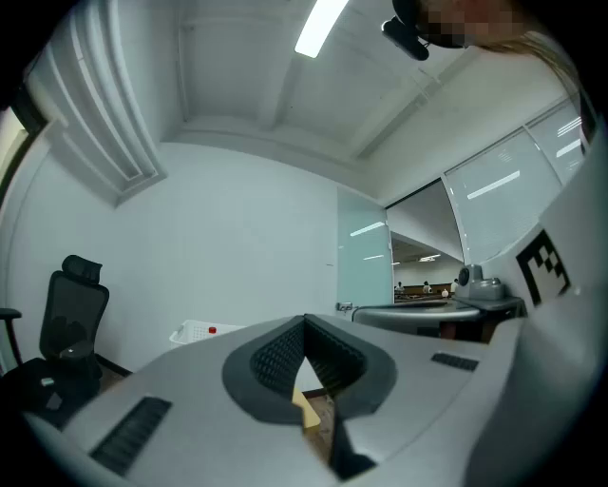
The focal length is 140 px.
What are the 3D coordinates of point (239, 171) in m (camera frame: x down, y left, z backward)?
(-0.753, 0.679, -1.350)

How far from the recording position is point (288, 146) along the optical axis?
190.5 centimetres

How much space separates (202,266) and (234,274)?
0.27 metres

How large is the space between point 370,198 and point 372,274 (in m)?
1.14

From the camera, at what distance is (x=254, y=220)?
1.30 m

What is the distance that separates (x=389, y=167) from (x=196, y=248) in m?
2.82

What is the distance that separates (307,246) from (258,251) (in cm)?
48.5

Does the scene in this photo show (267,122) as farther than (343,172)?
No

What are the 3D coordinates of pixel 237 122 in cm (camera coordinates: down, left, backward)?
(-175.4, 97.5, -160.1)

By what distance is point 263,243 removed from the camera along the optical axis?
4.213ft

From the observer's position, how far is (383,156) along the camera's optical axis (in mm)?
2115

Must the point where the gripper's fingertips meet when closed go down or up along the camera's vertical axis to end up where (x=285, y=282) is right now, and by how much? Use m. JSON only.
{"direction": "down", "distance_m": 0.306}

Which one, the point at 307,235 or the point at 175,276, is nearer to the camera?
the point at 175,276

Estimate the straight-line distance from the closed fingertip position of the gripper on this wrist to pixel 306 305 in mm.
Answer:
1311

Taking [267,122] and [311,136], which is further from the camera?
[311,136]

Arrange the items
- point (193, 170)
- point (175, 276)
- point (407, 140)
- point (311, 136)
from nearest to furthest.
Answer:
point (175, 276), point (193, 170), point (407, 140), point (311, 136)

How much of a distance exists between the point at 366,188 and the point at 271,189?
187.2cm

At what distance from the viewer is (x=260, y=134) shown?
67.98 inches

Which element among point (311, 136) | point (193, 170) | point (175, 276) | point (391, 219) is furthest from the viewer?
point (391, 219)

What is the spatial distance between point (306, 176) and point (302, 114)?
1.17 meters

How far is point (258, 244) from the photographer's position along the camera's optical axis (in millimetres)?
1265

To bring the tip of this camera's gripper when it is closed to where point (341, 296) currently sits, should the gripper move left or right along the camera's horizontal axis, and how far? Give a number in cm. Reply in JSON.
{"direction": "right", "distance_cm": 38.2}

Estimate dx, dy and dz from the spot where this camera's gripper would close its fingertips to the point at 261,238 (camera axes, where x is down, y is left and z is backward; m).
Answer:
(-0.096, 0.400, -1.179)

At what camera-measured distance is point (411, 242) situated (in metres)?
2.84

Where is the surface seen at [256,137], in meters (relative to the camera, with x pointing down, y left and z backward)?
(-1.486, 0.678, -1.696)

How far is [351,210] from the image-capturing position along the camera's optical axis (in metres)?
1.78

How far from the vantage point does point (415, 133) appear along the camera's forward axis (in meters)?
1.44
